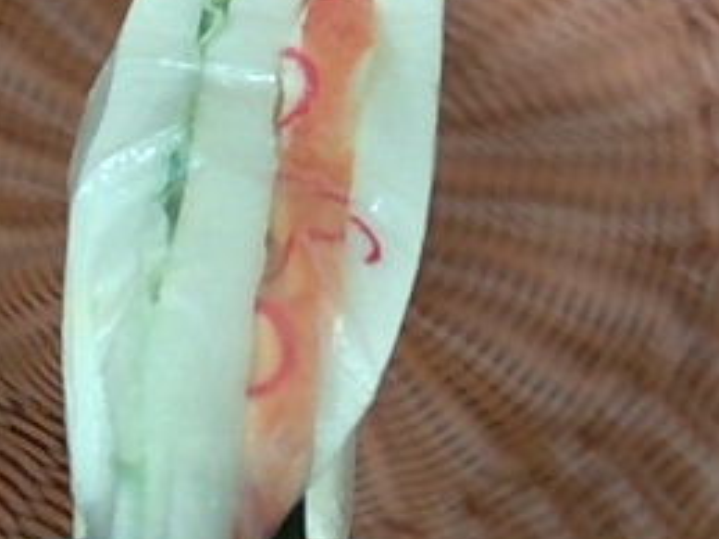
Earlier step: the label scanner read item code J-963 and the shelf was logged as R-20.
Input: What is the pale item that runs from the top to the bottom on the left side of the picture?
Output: It looks like a sandwich in clear plastic wrapping.
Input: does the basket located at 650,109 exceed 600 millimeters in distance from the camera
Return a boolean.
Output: False
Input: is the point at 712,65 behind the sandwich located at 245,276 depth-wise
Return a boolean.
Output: True
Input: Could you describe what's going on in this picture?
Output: A wrapped sandwich with white bread and green and orange-red fillings is seen close up. Behind it is a brown woven surface that looks like wicker. Shiny clear wrapping and curly red marks are visible on the sandwich.
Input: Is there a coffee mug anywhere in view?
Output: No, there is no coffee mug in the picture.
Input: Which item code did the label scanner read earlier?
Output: The label scanner read item code J-963.
